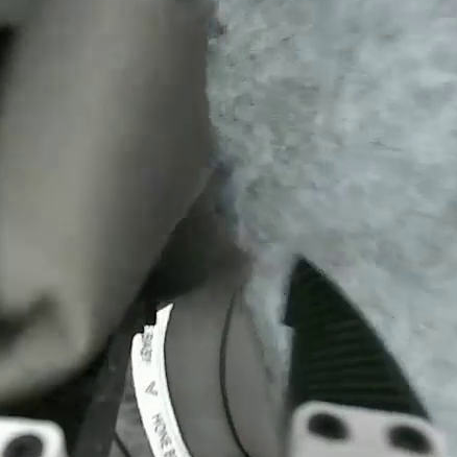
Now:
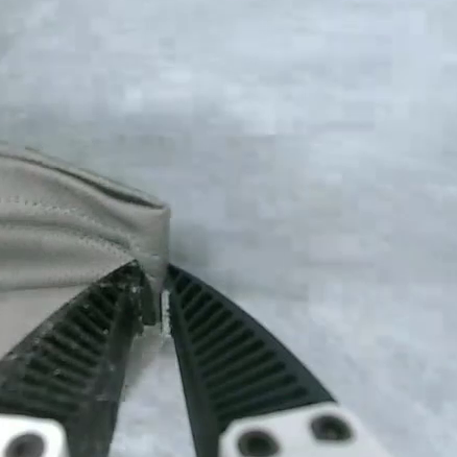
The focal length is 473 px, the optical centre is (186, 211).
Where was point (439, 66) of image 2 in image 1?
out of view
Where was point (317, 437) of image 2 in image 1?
on the gripper
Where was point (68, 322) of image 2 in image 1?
on the gripper
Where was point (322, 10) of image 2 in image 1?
out of view
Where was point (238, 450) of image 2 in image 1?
on the gripper
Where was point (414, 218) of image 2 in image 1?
out of view
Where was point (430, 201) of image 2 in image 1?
out of view
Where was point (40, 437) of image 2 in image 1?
on the gripper
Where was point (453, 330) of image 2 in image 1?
out of view
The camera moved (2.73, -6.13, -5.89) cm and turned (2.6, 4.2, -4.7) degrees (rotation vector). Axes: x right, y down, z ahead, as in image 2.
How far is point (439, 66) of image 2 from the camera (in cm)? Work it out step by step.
Match in image 1: out of view, so can't triangulate
Depth ≈ 14.5 cm
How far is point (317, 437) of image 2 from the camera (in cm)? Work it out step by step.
Match in image 1: it moves with the camera, so can't triangulate
Depth ≈ 7.6 cm
